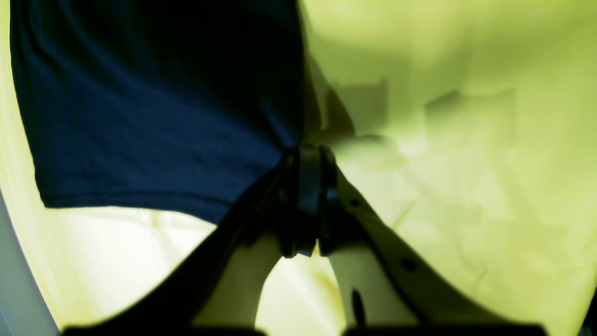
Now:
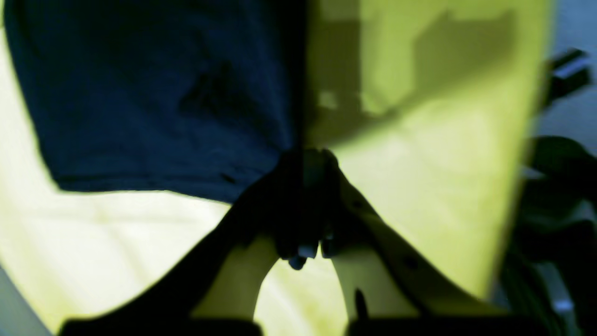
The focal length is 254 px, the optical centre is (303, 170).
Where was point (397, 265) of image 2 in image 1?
on the gripper
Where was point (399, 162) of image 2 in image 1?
[495, 197]
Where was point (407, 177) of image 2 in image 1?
[503, 215]
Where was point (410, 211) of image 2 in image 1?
[501, 255]
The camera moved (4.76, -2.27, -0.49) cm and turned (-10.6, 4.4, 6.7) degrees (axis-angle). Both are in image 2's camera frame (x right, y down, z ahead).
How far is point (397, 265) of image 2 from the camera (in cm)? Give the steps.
Same point in image 1: it moves with the camera, so can't triangulate
Estimated depth ≈ 6.0 cm
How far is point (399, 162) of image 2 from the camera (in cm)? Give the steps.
Same point in image 1: (495, 197)
Lens distortion: small
Corrected for the turn = (495, 197) rotated by (10.6, -4.4, -6.7) degrees = (466, 129)
Shift in x = 466 - 399 = 67 px
Pixels from centre = 466 - 303 = 163 px
Depth = (focal length × move right - pixels from centre × move ahead) / shift = (254 × 4.76 - 163 × (-0.49)) / 67 = (1209.04 - (-79.87)) / 67 = 1288.91 / 67 = 19.2 cm
